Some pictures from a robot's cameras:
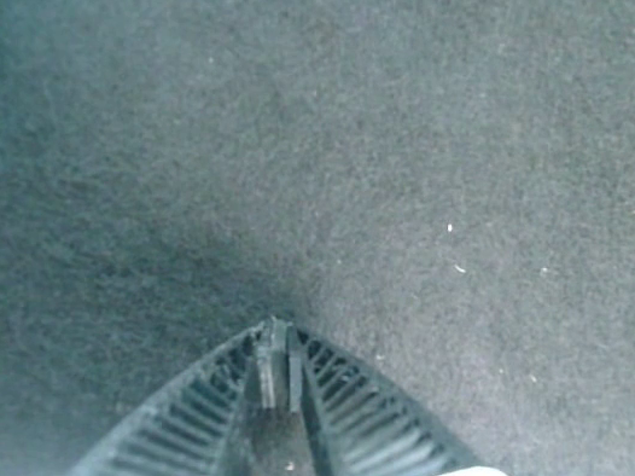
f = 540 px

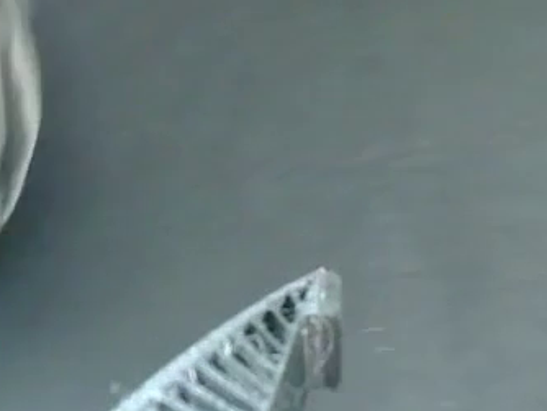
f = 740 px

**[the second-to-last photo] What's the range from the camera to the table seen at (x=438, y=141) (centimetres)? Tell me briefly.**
That's 12.3 cm.

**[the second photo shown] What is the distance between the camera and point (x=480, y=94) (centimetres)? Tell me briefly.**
It's about 31.5 cm away.

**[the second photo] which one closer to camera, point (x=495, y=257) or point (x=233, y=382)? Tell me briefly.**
The nearer one is point (x=233, y=382).

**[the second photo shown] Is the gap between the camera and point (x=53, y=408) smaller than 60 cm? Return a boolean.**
True

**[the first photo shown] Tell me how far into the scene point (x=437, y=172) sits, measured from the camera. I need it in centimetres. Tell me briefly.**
Depth: 12.3 cm.

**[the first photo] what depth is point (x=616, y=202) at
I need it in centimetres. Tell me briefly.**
12.9 cm, roughly.

